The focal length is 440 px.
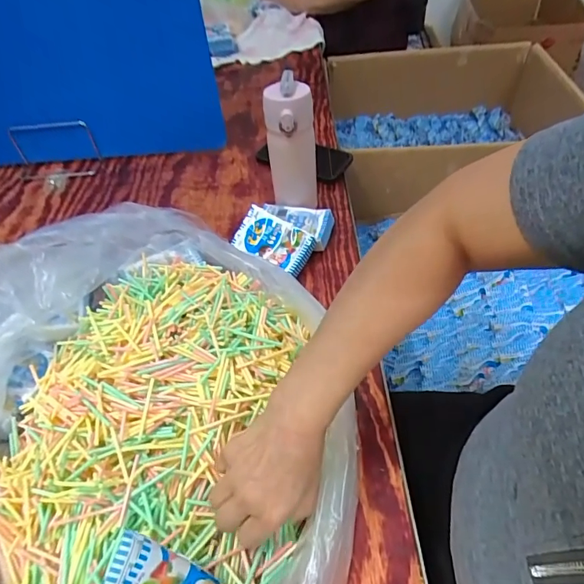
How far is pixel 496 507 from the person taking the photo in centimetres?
31.9

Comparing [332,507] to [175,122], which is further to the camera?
[175,122]

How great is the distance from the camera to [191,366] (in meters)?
0.475

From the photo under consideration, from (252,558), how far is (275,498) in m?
0.084

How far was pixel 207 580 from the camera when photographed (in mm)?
267

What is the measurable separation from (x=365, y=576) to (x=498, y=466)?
0.156 meters

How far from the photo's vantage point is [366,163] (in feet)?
2.945

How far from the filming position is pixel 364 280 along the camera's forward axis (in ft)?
1.136

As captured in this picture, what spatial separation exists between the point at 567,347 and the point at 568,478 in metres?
0.062

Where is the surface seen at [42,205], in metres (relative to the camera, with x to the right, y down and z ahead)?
(-0.455, -0.157, 0.797)

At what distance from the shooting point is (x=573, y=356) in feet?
0.711

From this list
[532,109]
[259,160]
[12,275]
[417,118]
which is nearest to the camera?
[12,275]

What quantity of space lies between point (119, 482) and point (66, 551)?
6.8cm

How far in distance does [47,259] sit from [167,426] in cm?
24.8

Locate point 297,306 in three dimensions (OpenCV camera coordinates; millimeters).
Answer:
(6, 18, 536)

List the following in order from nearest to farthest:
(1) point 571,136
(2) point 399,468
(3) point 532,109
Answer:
(1) point 571,136 < (2) point 399,468 < (3) point 532,109

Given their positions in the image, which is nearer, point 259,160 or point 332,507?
point 332,507

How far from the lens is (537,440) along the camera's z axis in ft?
0.738

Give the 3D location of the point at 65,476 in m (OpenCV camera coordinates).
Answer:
(-0.214, 0.174, 0.414)

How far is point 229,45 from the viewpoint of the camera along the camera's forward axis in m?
1.205

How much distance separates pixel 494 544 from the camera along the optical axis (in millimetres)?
309

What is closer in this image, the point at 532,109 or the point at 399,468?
the point at 399,468

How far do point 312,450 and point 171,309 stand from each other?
0.815 feet
